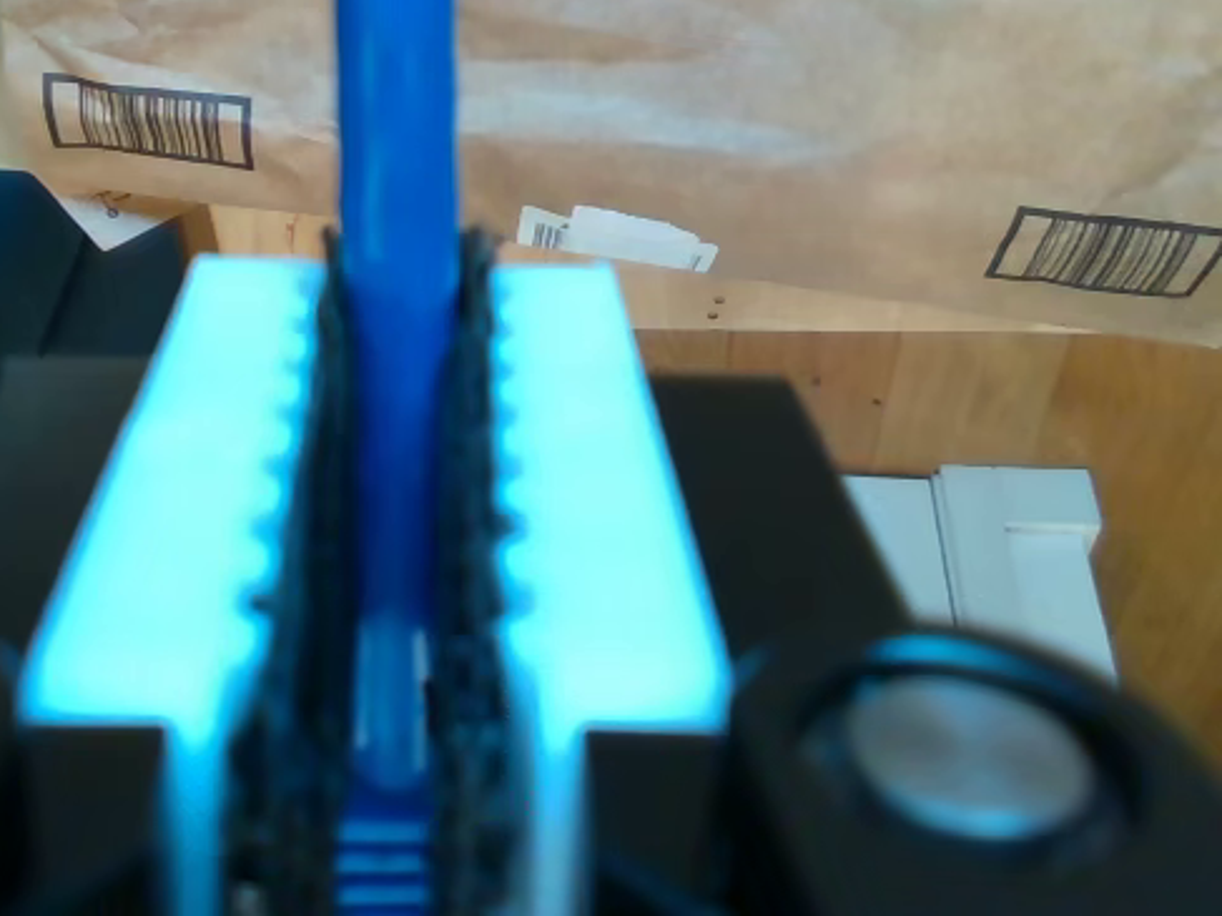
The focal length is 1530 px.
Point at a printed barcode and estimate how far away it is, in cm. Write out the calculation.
Pixel: (194, 126)
Opposite edges: (45, 108), (249, 133)
Size in pixels = √((249 − 45)² + (133 − 108)²) = 206 px
Actual size ≈ 7.3 cm
Depth = focal length × actual size / size in pixels = 1530 × 7.3 / 206 = 54.2 cm
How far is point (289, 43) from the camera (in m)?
0.562
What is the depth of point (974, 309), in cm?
60.3
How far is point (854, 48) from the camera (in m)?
0.536
